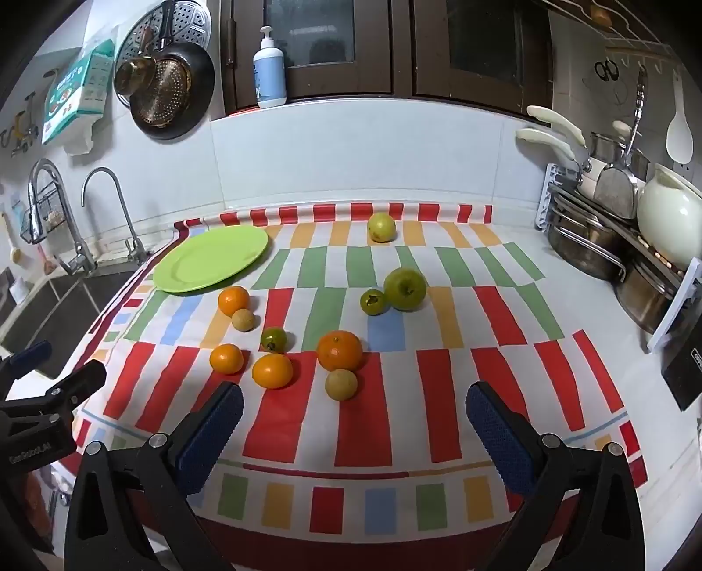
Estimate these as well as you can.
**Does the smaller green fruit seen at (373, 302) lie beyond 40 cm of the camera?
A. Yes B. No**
B

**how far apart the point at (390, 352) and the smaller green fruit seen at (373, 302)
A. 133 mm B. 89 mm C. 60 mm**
C

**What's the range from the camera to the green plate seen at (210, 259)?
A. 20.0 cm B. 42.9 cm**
B

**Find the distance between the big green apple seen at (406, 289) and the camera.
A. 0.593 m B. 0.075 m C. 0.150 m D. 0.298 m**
D

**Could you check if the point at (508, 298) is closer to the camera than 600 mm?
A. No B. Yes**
B

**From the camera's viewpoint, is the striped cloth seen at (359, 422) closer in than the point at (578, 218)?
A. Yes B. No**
A

